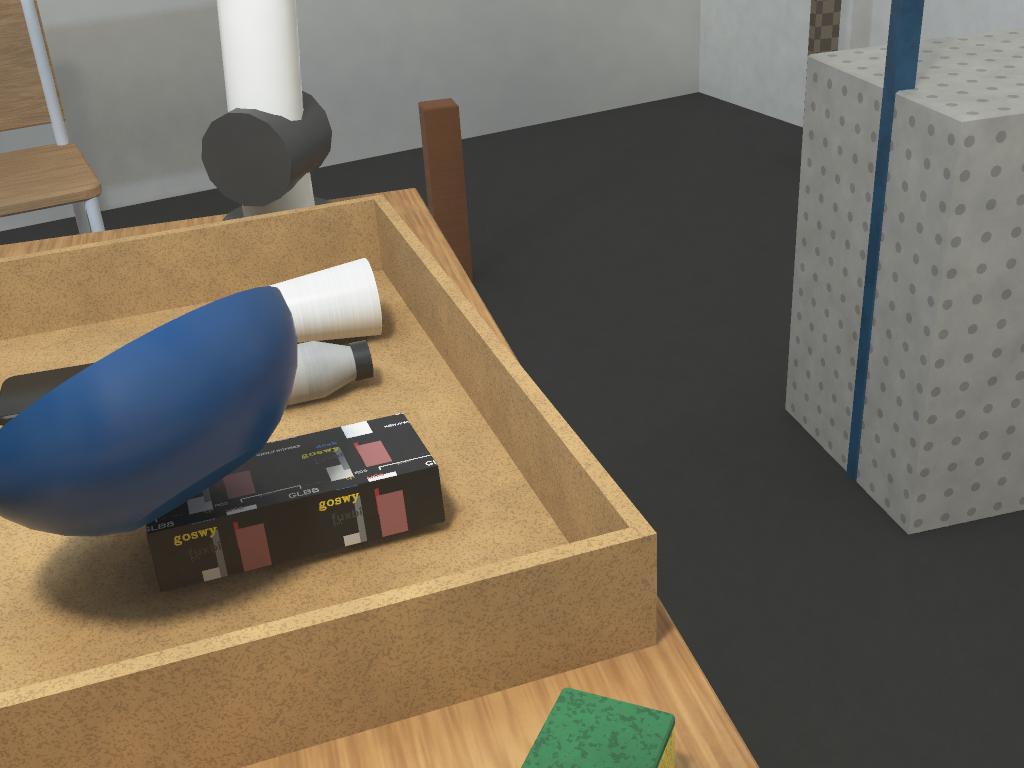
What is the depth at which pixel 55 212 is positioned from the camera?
368.1 cm

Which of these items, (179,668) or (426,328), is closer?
(179,668)

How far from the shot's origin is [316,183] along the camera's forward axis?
3868 millimetres

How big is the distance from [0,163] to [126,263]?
73.87 inches

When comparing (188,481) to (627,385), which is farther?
(627,385)

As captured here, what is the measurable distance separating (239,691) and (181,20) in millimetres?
3458

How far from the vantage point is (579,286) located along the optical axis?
9.783ft

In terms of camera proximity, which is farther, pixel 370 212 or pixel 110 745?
pixel 370 212

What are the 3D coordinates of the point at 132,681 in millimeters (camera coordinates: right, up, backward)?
(-174, -136, -524)

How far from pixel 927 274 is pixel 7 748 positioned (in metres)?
1.56

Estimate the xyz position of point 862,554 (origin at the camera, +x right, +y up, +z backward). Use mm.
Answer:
(591, -288, -1930)

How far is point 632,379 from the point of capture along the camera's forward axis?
8.266 feet

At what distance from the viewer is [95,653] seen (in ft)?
2.11

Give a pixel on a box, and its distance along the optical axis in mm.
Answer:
[301, 502], 685 mm

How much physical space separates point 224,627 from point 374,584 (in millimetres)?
90

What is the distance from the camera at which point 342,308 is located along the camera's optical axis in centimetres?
94.3

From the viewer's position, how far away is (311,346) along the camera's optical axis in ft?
2.87

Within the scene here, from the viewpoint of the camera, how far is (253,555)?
68.7 cm
